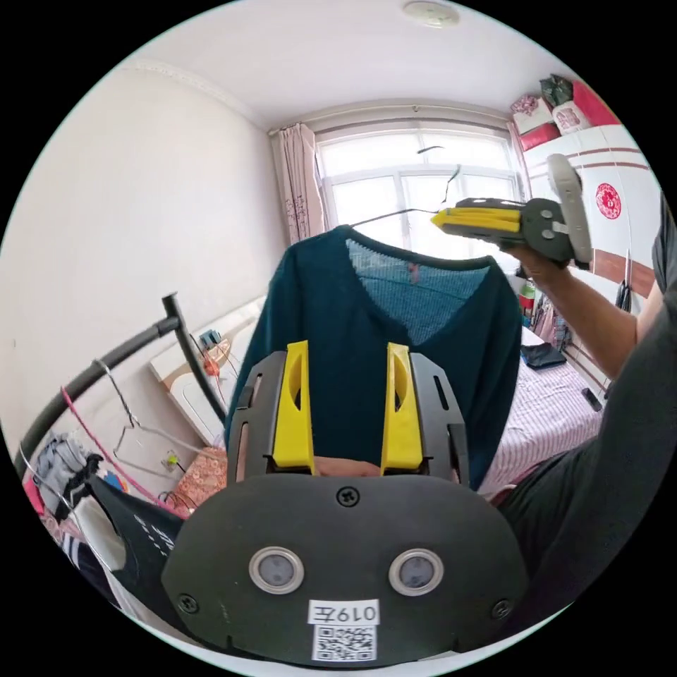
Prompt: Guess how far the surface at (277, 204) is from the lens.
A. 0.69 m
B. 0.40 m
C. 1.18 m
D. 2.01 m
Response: D.

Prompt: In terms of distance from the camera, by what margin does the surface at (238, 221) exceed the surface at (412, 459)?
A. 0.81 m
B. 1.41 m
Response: B.

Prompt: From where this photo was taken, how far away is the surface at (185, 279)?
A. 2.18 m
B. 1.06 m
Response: B.

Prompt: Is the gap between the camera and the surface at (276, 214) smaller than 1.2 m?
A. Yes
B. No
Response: B.

